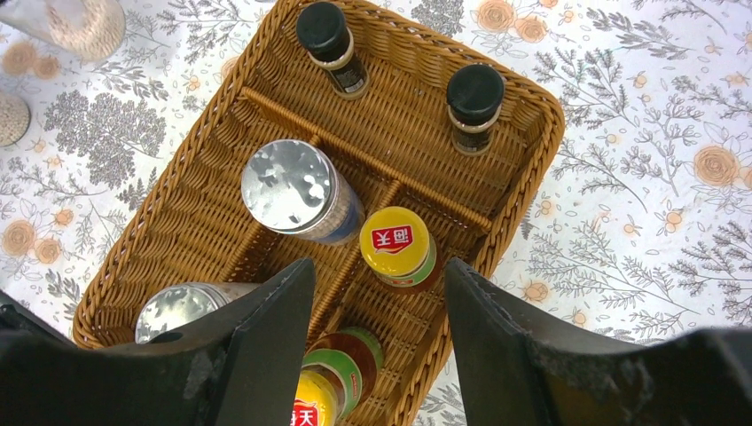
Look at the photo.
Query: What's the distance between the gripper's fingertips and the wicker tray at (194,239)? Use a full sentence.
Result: The wicker tray at (194,239) lies roughly 0.307 meters from the fingertips.
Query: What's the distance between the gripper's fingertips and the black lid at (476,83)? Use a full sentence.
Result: The black lid at (476,83) lies roughly 0.183 meters from the fingertips.
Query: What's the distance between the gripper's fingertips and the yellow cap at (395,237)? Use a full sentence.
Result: The yellow cap at (395,237) lies roughly 0.033 meters from the fingertips.
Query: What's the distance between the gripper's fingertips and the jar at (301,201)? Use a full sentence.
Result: The jar at (301,201) lies roughly 0.097 meters from the fingertips.
